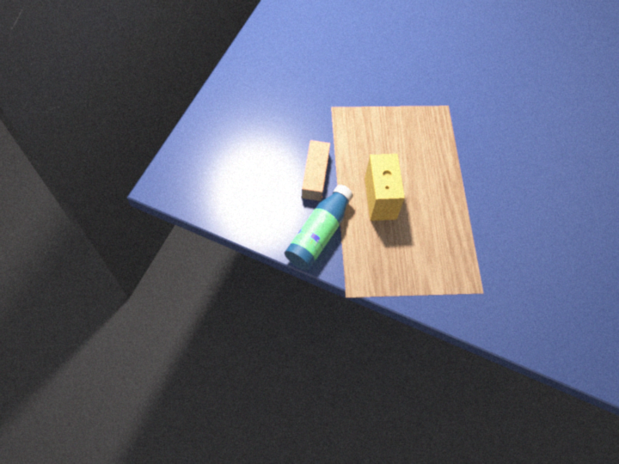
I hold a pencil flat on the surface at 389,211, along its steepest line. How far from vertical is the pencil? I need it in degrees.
0 deg

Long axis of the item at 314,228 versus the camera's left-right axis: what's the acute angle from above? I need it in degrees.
58 deg

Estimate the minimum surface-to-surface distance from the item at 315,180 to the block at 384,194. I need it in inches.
2.5 inches

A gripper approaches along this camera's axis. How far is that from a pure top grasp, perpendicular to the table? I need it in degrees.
26 deg

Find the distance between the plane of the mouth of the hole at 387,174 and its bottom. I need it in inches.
0.2 inches

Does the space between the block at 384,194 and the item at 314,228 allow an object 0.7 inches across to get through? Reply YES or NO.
YES

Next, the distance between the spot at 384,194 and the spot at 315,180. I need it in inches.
4.5 inches

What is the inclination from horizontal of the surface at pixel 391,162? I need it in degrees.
0 deg

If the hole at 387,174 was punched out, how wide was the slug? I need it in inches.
0.5 inches

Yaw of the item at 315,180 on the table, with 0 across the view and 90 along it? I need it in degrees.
81 deg

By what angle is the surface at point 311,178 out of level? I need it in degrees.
0 deg

